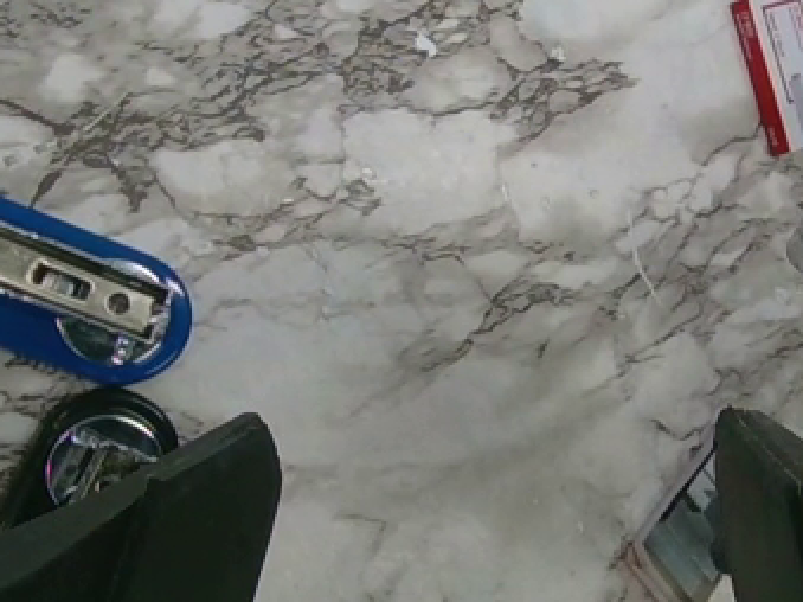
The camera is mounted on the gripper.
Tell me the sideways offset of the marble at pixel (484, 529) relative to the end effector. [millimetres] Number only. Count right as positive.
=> -11
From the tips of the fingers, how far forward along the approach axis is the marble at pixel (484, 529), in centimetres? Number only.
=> 6.6
